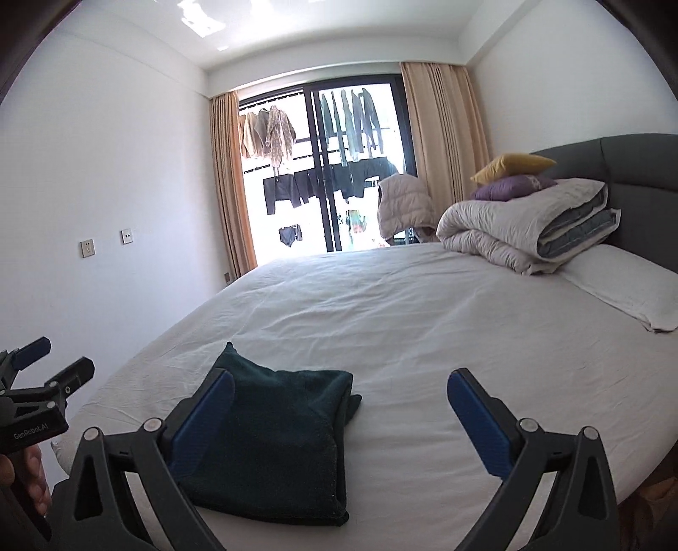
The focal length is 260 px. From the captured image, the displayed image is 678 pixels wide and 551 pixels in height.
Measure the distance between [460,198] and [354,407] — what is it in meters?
2.65

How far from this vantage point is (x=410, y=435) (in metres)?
0.29

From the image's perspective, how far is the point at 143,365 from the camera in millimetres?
506

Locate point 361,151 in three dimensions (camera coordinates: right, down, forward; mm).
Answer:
(284, -1763, 2842)

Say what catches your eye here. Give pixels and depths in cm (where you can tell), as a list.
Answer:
- rolled grey duvet (521, 225): 84.2 cm
- dark green garment (284, 424): 31.6 cm
- white pillow (627, 284)

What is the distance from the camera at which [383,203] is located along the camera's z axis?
7.498 feet

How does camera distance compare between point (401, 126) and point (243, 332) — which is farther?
point (401, 126)

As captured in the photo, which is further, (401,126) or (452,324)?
(401,126)

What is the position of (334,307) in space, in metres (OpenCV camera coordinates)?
(-0.011, 0.034, 0.760)

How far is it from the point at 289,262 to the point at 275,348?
106.3 cm

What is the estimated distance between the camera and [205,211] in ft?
7.21

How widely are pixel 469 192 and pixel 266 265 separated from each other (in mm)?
2187

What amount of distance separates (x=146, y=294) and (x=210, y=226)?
1.11 m

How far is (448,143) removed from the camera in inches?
86.50

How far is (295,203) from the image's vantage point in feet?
11.93

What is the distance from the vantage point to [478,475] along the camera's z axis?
0.20 meters

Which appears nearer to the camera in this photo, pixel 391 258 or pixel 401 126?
pixel 391 258

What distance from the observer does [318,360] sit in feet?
1.63
